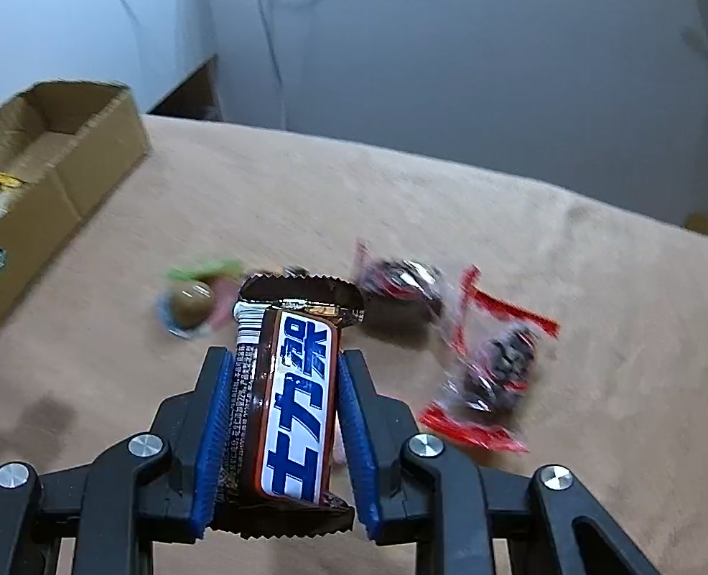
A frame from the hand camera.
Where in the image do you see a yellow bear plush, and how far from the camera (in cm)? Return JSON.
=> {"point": null, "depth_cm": null}
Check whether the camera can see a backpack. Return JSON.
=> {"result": false}
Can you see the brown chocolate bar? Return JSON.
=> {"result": true}
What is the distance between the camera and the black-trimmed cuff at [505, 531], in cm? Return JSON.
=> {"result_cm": null}
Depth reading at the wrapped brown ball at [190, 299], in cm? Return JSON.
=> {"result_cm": 23.8}
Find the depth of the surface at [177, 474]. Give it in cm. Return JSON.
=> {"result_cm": 7.2}
